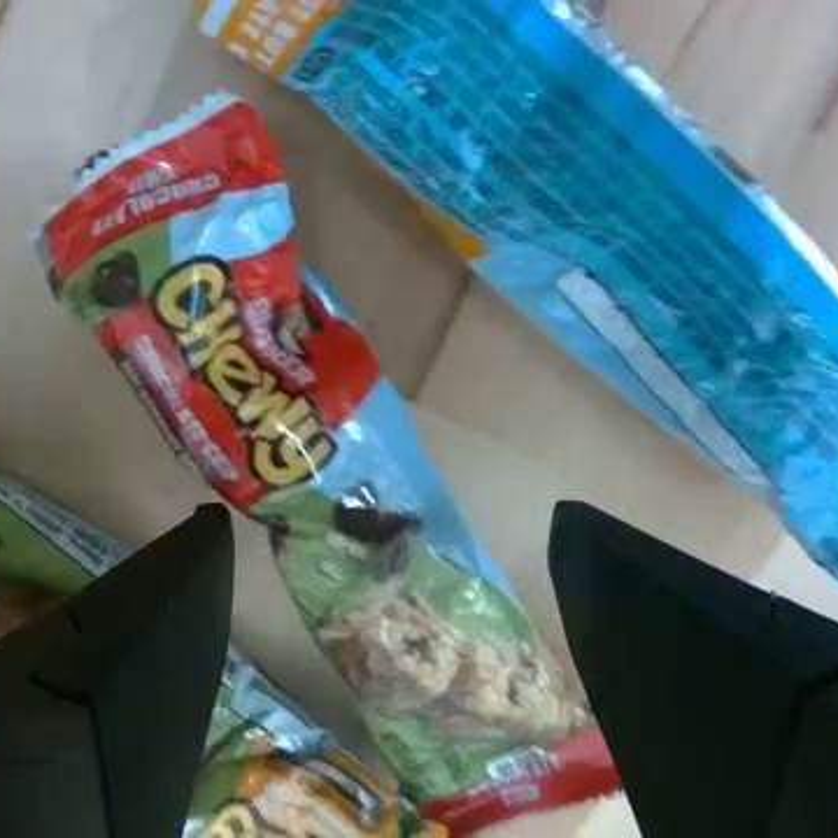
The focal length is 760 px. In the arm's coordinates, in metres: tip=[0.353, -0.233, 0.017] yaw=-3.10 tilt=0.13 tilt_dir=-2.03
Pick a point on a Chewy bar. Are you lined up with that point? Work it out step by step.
Chewy bar: at (599, 210)
Where the gripper would land: (408, 538)
Error right in the image ≈ 0.022 m
Error up in the image ≈ 0.046 m
Image right, in the arm's axes = (cos(yaw), sin(yaw)) = (cos(-3.10), sin(-3.10)) = (-0.999, -0.042)
Image up, in the arm's axes = (-sin(yaw), cos(yaw)) = (0.042, -0.999)
Move = error right * image right + error up * image up = 0.022 * (-0.999, -0.042) + 0.046 * (0.042, -0.999) = (-0.020, -0.047) m
Target = tip + move = (0.353, -0.233) + (-0.020, -0.047) = (0.333, -0.280) m
Distance to move = sqrt((-0.020)^2 + (-0.047)^2) = 0.051 m
Lined up (within 0.02 m)? 0.051 >= 0.02, so no
